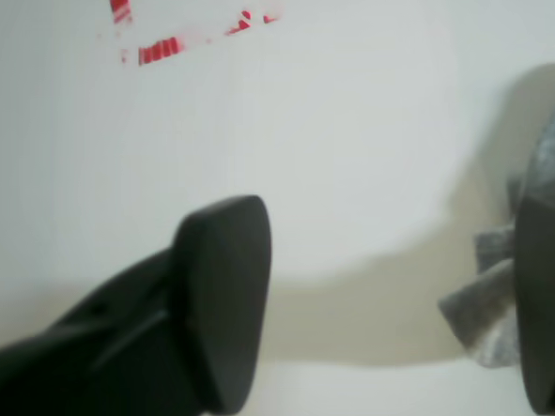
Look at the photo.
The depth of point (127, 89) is 26.5 centimetres.
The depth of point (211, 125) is 24.1 centimetres.
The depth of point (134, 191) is 25.7 centimetres.
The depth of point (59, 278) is 27.4 centimetres.
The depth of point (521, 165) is 17.3 centimetres.
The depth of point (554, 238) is 7.7 centimetres.
